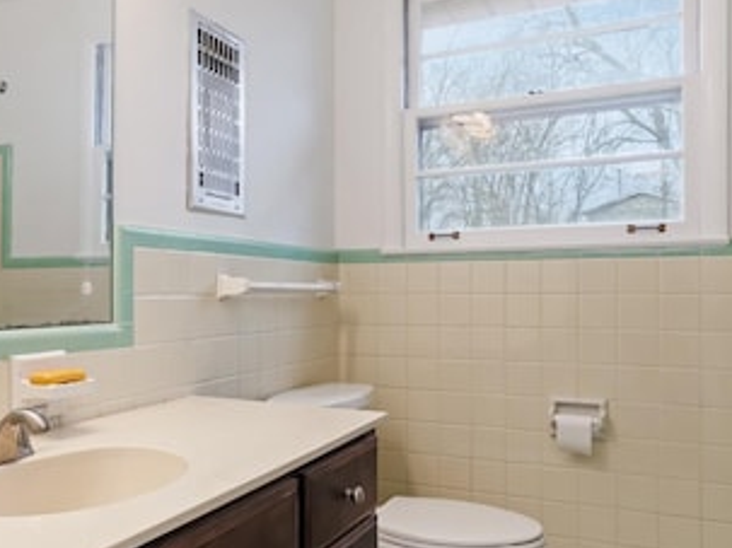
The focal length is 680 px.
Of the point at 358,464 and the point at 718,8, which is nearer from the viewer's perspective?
the point at 358,464

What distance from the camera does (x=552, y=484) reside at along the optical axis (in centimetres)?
223

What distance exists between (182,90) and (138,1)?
0.74 feet

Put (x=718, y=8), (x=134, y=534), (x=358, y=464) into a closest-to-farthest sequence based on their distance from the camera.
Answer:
(x=134, y=534) < (x=358, y=464) < (x=718, y=8)

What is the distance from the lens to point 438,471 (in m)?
2.34

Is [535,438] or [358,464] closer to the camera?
[358,464]

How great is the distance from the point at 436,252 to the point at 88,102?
1.31 metres

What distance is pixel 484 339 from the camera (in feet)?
7.58

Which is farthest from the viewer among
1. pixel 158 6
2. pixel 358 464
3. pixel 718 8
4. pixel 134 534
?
pixel 718 8

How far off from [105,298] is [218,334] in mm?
402

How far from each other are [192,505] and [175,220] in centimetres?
94

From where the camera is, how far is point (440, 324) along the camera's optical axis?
2359 millimetres

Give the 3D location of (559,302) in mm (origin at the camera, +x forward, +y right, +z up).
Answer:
(2238, 588, -94)

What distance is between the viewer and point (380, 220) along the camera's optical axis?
8.05 ft

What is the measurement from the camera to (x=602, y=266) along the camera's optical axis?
86.8 inches

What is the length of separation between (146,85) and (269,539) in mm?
1057

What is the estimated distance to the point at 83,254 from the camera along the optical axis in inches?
53.6

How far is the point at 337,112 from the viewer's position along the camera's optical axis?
2510 mm

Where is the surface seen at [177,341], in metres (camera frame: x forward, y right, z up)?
(1.58, -0.46, -0.16)

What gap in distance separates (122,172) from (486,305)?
1.31 meters

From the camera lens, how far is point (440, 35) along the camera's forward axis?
8.15ft

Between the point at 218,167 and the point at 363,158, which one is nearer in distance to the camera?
the point at 218,167

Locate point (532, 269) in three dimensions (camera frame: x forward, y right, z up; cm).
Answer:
(227, 51, 1)
